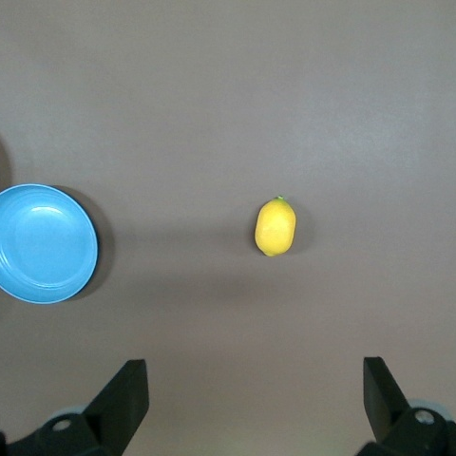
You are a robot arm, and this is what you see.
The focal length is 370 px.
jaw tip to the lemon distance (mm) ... 381
